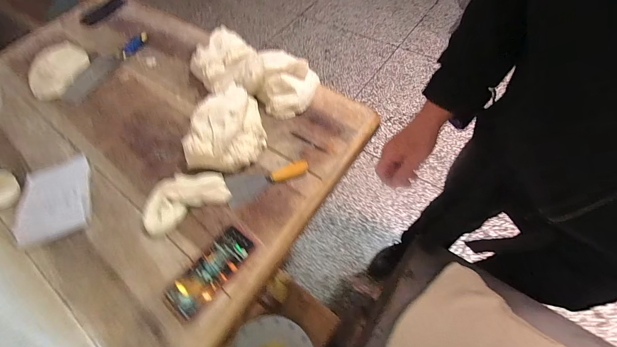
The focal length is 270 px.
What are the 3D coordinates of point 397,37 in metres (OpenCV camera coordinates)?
(0.651, -1.001, 1.996)

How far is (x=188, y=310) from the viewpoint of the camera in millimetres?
450

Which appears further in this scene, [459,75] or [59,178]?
[59,178]

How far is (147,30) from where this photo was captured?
88.4 cm

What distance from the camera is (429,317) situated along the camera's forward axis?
515mm

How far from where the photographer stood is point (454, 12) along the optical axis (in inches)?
82.64

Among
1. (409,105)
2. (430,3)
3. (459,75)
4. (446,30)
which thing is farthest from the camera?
(430,3)

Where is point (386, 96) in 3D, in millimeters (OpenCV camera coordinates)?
(483, -478, 1687)

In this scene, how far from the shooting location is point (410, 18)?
210.0 cm

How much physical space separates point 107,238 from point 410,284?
60.8cm

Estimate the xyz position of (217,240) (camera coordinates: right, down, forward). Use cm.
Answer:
(-17.3, 12.8, 51.5)

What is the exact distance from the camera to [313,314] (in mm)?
683

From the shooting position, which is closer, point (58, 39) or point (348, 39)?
point (58, 39)

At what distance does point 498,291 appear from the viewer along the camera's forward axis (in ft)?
1.750

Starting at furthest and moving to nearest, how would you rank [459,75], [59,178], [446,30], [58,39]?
[446,30] > [58,39] > [59,178] > [459,75]

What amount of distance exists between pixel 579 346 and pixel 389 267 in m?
0.697

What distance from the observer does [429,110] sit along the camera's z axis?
1.443 feet

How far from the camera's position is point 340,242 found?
124.7 centimetres

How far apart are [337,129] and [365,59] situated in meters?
1.444

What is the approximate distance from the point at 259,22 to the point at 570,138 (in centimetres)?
225.8

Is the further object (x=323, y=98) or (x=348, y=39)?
(x=348, y=39)

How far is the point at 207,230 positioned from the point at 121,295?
179mm

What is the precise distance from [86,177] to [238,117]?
0.382 metres
